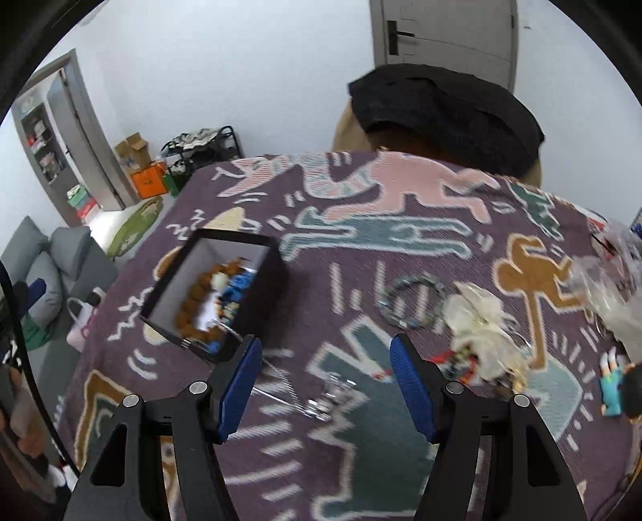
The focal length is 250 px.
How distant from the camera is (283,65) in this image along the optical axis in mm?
1089

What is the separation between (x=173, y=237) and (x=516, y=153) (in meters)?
0.668

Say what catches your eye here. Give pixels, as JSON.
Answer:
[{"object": "grey bead bracelet", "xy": [409, 305]}, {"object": "thin silver chain", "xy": [317, 408]}, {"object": "brown bead bracelet", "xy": [191, 305]}]

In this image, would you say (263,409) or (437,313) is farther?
(437,313)

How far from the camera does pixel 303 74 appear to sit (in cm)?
113.9

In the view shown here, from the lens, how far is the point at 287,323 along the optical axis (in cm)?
22.6

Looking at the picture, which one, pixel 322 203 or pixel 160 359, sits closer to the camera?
pixel 160 359

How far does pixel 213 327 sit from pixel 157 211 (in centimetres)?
220.2

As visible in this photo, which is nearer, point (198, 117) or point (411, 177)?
point (411, 177)

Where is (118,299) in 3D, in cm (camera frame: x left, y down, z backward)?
(28.9, 3.3, -25.7)

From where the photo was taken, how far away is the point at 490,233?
26.5 cm

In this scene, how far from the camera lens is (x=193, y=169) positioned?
5.231 ft

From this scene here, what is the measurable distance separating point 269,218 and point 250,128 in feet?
5.253

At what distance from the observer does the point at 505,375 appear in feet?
0.537

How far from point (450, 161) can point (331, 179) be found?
342mm

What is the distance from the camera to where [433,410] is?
0.064 metres

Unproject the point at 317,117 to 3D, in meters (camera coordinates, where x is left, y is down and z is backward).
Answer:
(0.048, -1.042, -1.386)

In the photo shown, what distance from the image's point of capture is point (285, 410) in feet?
0.582
